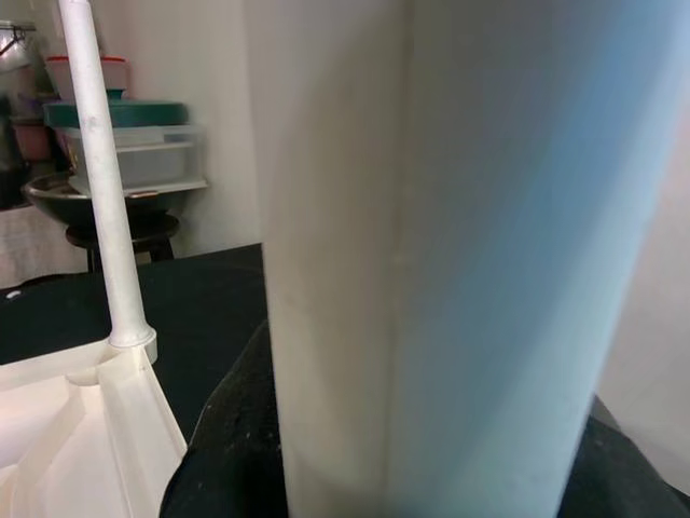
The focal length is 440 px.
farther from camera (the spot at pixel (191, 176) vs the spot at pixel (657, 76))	the spot at pixel (191, 176)
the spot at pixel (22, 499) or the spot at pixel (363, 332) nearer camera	the spot at pixel (363, 332)
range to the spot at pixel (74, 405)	426 millimetres
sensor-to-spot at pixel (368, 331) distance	63 millimetres
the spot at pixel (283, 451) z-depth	72 millimetres
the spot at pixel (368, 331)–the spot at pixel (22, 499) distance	400 millimetres
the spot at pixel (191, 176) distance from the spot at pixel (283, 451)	1025 millimetres
